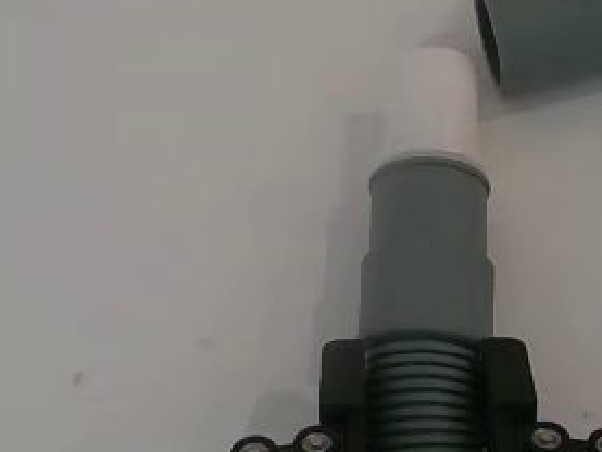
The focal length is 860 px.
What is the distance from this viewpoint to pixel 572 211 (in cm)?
20.6

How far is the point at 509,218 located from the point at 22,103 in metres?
0.154

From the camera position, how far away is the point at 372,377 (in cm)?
16.3

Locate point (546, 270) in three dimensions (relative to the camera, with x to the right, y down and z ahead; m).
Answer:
(0.059, 0.011, 0.201)

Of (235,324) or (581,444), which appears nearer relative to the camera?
(581,444)

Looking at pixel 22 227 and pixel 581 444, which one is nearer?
pixel 581 444

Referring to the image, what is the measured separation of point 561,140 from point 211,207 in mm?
95

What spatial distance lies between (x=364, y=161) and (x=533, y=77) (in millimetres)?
50

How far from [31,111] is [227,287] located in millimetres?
91

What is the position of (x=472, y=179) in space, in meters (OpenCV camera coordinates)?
(0.037, -0.010, 0.180)

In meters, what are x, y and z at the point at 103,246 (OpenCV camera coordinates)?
(-0.053, 0.006, 0.241)

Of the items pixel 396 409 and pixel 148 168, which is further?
pixel 148 168

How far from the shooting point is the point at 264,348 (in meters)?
0.215

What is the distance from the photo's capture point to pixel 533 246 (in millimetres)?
205

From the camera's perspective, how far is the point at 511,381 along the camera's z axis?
152 mm

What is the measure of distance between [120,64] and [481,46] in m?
0.109

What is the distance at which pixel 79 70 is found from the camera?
272mm

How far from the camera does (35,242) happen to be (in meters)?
0.248

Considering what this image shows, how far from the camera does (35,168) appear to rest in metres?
0.260

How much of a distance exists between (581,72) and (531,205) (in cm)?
3.6

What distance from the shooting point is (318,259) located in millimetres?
222
